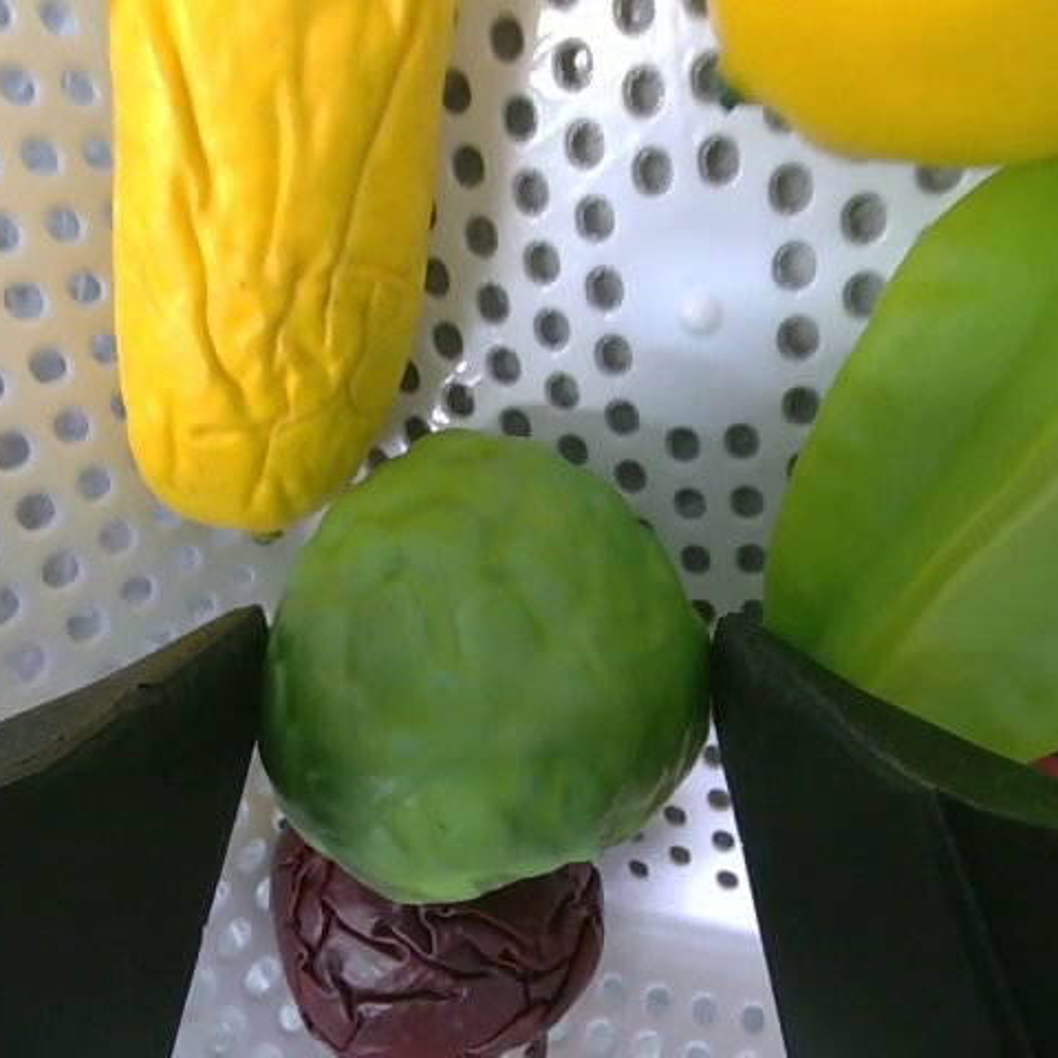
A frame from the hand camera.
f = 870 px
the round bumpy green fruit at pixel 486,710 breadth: 6.8 cm
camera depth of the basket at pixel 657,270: 14.8 cm
